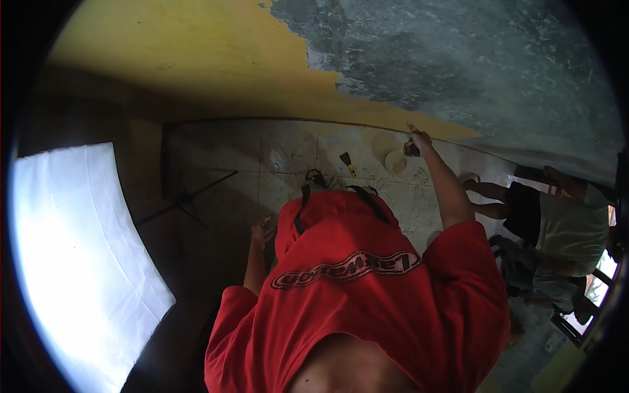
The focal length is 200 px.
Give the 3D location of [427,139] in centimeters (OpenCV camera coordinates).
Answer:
(34.5, -19.1, 58.1)

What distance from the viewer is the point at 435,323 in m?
0.15

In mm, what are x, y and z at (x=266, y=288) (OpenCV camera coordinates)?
(-84, 135, 270)

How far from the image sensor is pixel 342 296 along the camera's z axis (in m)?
0.22

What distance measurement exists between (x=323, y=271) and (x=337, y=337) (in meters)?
0.12

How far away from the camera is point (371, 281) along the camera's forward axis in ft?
0.76

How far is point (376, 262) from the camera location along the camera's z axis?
10.42 inches

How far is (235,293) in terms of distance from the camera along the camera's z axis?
0.32 m

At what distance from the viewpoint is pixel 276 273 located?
1.019 ft

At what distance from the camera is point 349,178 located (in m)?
1.38

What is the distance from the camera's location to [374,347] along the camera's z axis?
0.14 meters

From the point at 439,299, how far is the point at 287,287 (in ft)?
0.65

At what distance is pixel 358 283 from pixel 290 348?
0.12 metres

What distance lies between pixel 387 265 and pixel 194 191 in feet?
4.47

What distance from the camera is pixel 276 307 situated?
226 millimetres

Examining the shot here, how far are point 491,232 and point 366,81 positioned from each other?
1.98 metres

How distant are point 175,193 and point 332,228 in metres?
1.28

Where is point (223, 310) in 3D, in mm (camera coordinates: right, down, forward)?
(-174, 197, 280)
